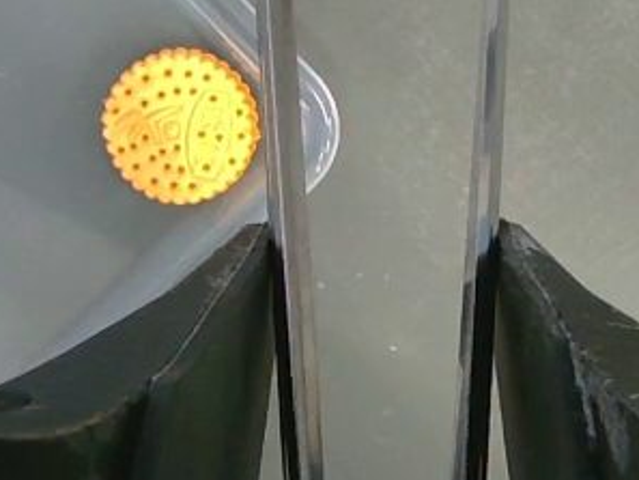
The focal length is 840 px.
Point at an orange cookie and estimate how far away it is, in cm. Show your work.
Position in the image: (181, 123)
Endpoints: (113, 161), (250, 92)
Apparent size = √((250 - 113)² + (161 - 92)²) = 153 px
Actual size ≈ 4.7 cm
Depth = focal length × actual size / apparent size = 840 × 4.7 / 153 = 25.8 cm
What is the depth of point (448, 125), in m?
0.279
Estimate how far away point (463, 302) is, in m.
0.286
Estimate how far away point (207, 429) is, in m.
0.093
